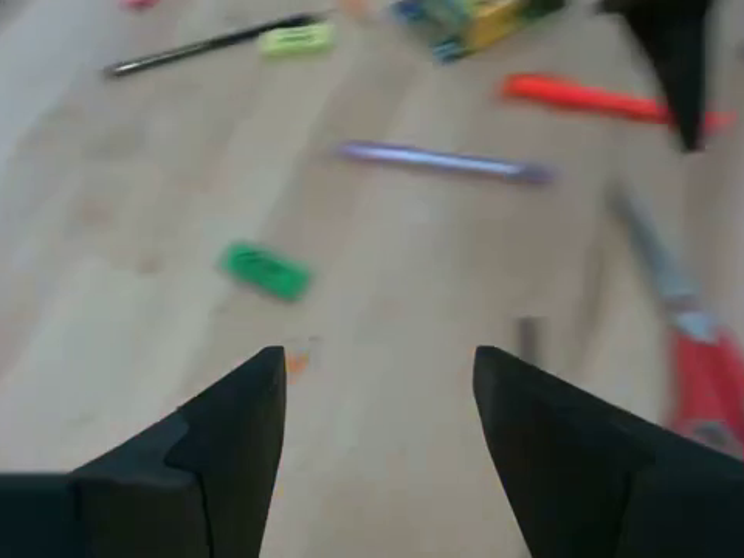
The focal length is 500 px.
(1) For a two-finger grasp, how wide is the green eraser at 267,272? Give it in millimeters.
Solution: 24 mm or so.
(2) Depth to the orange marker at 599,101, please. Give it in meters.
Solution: It's about 0.325 m away.
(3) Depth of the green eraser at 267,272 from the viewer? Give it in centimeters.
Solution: 28.5 cm from the camera.
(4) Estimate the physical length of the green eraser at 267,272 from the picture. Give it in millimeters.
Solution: close to 53 mm
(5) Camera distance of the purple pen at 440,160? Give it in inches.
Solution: About 12.5 in.
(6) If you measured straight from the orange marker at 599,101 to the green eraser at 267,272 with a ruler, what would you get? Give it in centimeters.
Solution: ~24.2 cm
